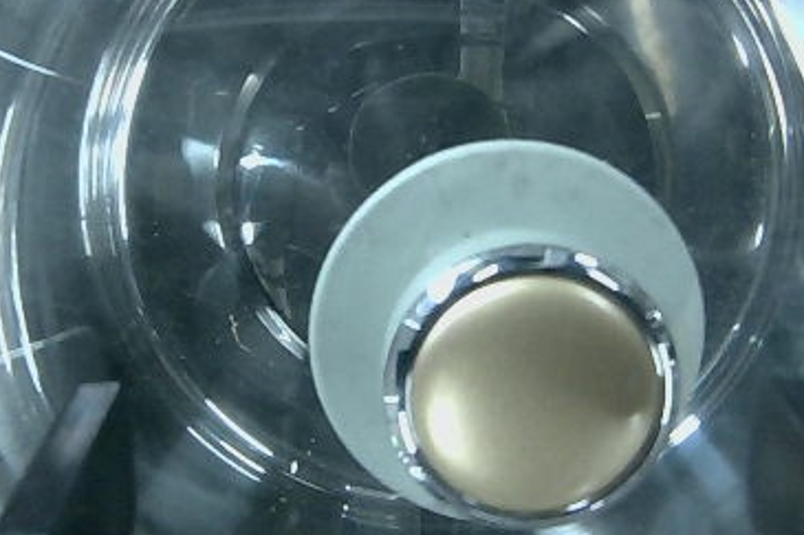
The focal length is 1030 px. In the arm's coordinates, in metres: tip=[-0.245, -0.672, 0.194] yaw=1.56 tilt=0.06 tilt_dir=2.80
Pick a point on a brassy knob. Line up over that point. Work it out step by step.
Brassy knob: pixel (534, 397)
Going straight down, the gripper lands at: (438, 411)
Gap right in the picture ~ 0.013 m
Gap up in the picture ~ 0.004 m
Picture right, in the arm's axes = (cos(yaw), sin(yaw)) = (cos(1.56), sin(1.56)) = (0.011, 1.000)
Picture up, in the arm's axes = (-sin(yaw), cos(yaw)) = (-1.000, 0.011)
Move = gap right * picture right + gap up * picture up = 0.013 * (0.011, 1.000) + 0.004 * (-1.000, 0.011) = (-0.004, 0.013) m
Goal = tip + move = (-0.245, -0.672) + (-0.004, 0.013) = (-0.249, -0.659) m
Length of the move = sqrt((-0.004)**2 + 0.013**2) = 0.014 m
Lined up already (within 0.02 m)? 0.014 < 0.02, so yes
